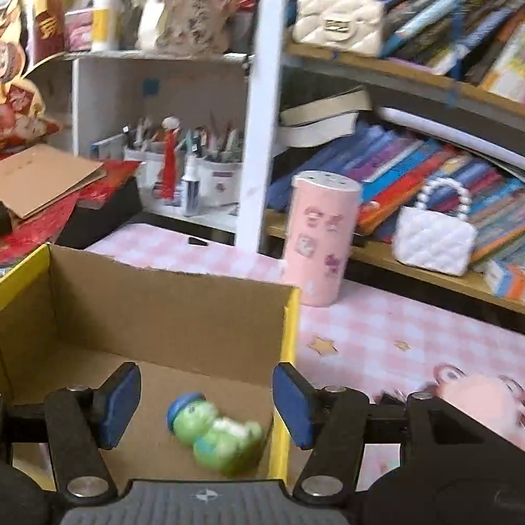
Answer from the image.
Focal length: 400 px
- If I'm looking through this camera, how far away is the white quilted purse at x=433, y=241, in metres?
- 0.533 metres, roughly.
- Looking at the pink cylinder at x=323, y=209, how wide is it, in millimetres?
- Close to 84 millimetres.
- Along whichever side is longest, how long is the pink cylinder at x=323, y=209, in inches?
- About 6.9 inches.
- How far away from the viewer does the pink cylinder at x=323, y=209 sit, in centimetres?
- 46.0 centimetres or so.
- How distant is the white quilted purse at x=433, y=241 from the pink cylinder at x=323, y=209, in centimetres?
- It's about 21.8 centimetres.
